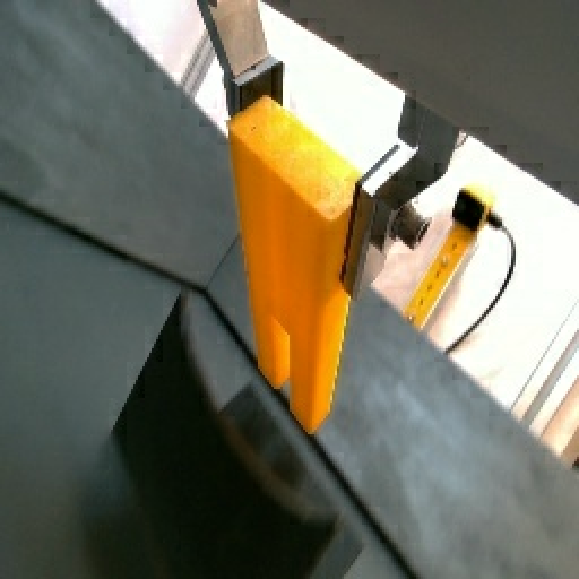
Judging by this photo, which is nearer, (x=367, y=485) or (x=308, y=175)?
(x=308, y=175)

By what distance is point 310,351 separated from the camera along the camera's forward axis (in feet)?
0.541

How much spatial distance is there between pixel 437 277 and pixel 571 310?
0.167 meters

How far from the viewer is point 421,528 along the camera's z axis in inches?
12.95

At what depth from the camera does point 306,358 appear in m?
0.171

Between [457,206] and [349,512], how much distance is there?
0.366 metres

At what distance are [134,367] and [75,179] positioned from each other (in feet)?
0.599

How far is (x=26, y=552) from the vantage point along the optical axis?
13.0 centimetres

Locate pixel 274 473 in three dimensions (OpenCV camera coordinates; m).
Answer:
(-0.005, 0.094, 0.243)

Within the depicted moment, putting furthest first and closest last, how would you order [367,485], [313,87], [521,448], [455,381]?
[313,87] → [455,381] → [521,448] → [367,485]

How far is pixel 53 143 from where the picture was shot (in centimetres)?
33.7

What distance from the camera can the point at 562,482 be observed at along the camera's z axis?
36.2cm

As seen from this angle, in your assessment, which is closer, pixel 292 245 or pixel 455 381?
pixel 292 245

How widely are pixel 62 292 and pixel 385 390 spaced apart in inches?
13.23

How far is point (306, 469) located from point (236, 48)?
0.654 ft

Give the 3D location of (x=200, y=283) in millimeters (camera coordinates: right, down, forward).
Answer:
(-115, -8, 492)

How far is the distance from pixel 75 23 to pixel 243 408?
35.0 centimetres

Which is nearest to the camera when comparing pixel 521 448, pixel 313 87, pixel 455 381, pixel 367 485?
pixel 367 485

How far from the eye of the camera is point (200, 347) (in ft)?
1.222

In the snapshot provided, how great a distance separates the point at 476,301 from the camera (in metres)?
0.540

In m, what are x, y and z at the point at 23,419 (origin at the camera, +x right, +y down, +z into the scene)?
(-0.125, 0.046, 0.169)

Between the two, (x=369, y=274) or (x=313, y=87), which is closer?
(x=369, y=274)

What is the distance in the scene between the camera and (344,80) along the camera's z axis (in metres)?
0.756
